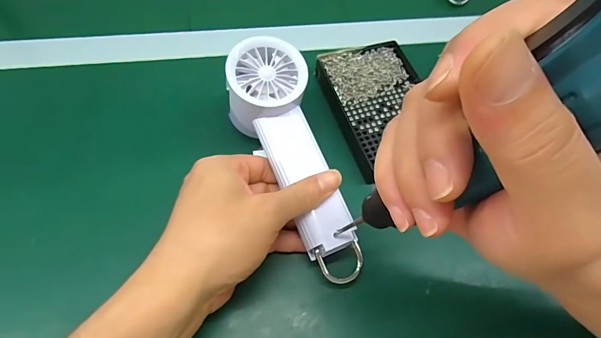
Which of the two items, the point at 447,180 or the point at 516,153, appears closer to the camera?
the point at 516,153

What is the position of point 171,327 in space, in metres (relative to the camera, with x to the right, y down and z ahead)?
(-0.069, 0.085, 0.196)

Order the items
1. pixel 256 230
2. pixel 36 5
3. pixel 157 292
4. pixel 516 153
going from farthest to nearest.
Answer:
pixel 36 5 → pixel 256 230 → pixel 157 292 → pixel 516 153

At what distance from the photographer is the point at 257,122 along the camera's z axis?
0.292 metres

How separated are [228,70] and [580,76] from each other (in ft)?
0.746

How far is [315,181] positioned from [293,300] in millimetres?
94

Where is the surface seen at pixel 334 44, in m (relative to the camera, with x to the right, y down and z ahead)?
(0.036, -0.132, 0.389)

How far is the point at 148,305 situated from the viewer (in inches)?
7.35

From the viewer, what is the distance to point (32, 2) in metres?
0.802

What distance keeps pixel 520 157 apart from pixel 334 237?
0.578ft

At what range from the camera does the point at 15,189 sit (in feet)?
1.102

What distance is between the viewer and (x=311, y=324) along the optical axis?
27.1 cm

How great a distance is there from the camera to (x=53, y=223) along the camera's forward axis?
0.341m

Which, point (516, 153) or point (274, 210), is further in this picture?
point (274, 210)

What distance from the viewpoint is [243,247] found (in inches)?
8.37

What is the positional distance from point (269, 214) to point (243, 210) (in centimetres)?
1.6

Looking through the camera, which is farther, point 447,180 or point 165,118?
point 165,118

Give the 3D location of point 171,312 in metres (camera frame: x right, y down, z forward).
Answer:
(-0.068, 0.075, 0.192)

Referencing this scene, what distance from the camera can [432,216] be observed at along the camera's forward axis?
5.45 inches

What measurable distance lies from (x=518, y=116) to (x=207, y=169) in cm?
18.7

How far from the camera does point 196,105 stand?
16.21 inches

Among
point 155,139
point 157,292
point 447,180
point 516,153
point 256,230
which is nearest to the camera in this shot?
point 516,153

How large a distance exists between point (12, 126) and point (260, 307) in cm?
29.0
